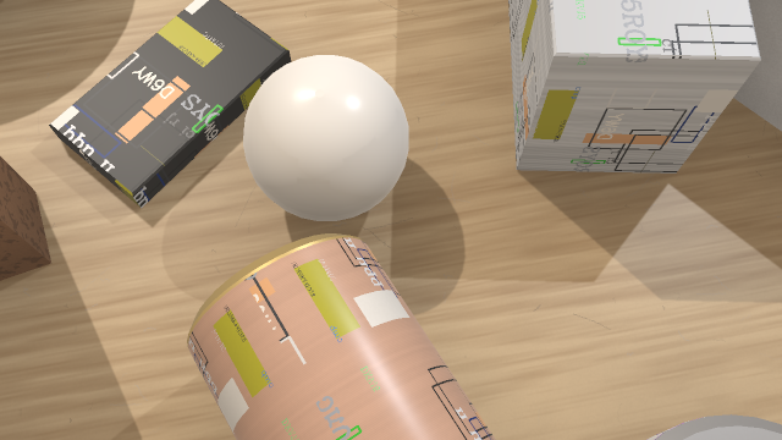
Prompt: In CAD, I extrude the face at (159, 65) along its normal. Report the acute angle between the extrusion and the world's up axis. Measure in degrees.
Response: 0

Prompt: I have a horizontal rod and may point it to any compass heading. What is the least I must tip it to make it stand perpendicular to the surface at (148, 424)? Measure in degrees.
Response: 90

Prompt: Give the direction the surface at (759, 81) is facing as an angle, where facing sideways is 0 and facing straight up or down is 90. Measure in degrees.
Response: 0

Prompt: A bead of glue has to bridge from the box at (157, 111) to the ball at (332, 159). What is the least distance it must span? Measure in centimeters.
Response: 2.2

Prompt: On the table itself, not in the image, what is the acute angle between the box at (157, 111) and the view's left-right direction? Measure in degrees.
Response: 50

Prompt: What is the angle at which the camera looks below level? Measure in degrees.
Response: 66

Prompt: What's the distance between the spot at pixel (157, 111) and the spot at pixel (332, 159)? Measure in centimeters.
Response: 9.4

